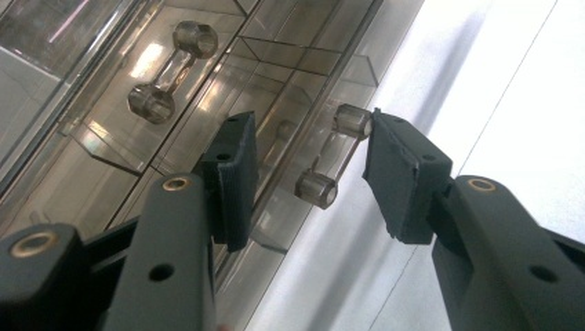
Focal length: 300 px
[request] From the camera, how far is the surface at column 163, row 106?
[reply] 9.1 cm.
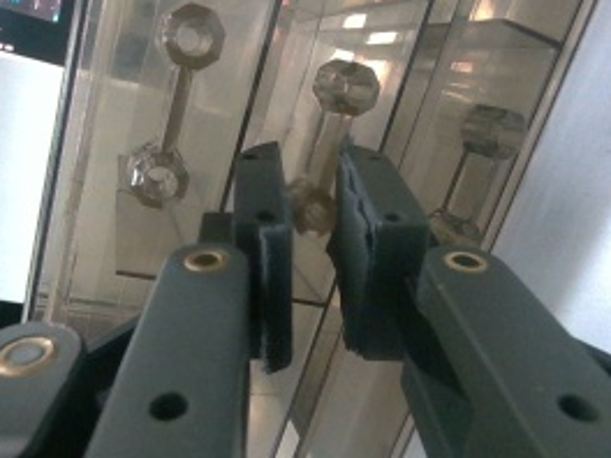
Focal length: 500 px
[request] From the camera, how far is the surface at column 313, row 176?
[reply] 9.9 cm.
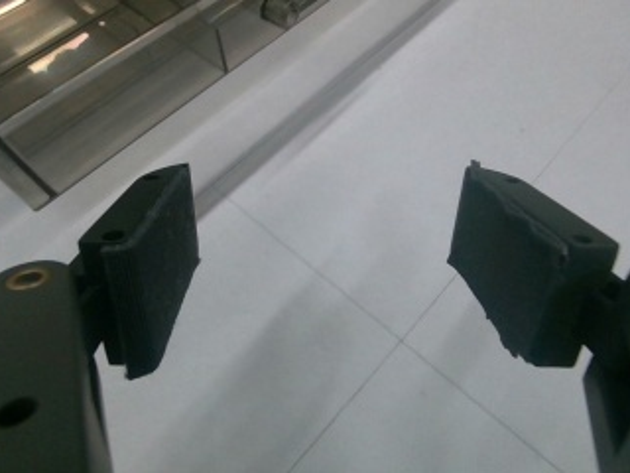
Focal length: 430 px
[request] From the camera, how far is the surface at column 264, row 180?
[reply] 16.7 cm.
